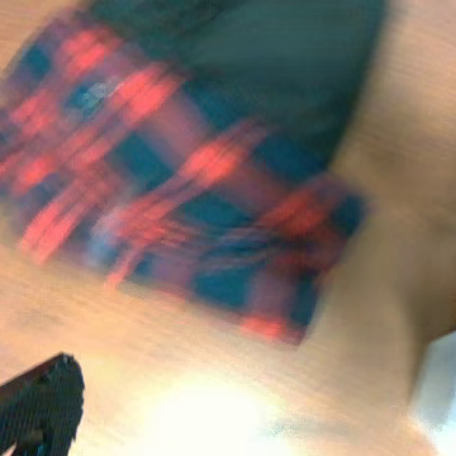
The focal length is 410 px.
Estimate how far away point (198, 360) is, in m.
0.334
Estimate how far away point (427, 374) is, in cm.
32.4
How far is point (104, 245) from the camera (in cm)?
32.5
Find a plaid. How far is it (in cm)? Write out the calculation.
Pixel: (152, 184)
Edges: (4, 103), (318, 287)
Apparent span = sqrt((318 - 4)^2 + (287 - 103)^2) = 364 px
Physical span: about 30.8 cm
Distance from the camera = focal length * physical span / apparent span = 410 * 30.8 / 364 = 34.7 cm
